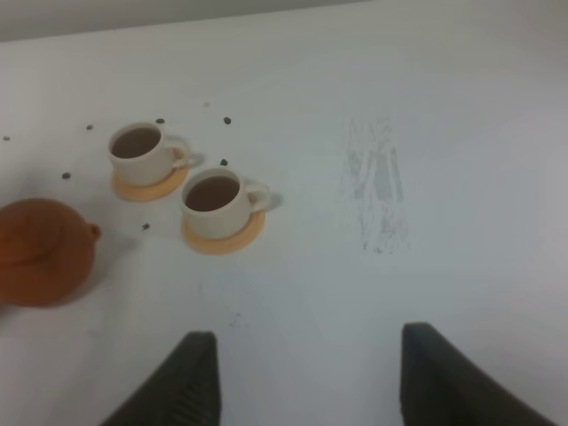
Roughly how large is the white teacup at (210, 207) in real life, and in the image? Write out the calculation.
Real span ≈ 5.7 cm
Edges: (190, 226), (242, 179)
Span in pixels = √((242 - 190)² + (226 - 179)²) = 70 px
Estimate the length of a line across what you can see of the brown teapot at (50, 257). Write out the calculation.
Real span ≈ 7.8 cm
Edges: (50, 200), (50, 303)
Span in pixels = 303 - 200 = 103 px
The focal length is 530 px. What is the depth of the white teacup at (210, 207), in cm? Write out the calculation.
Distance = focal length · real span / span in pixels = 530 · 5.7 / 70 = 43.2 cm
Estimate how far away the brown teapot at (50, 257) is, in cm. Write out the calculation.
Distance = focal length · real span / span in pixels = 530 · 7.8 / 103 = 40.1 cm
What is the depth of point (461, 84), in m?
0.549
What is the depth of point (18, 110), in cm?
61.8
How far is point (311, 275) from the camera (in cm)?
42.0
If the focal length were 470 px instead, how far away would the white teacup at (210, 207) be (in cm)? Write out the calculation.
Distance = focal length · real span / span in pixels = 470 · 5.7 / 70 = 38.3 cm
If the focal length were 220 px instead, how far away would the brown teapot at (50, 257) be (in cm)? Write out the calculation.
Distance = focal length · real span / span in pixels = 220 · 7.8 / 103 = 16.7 cm
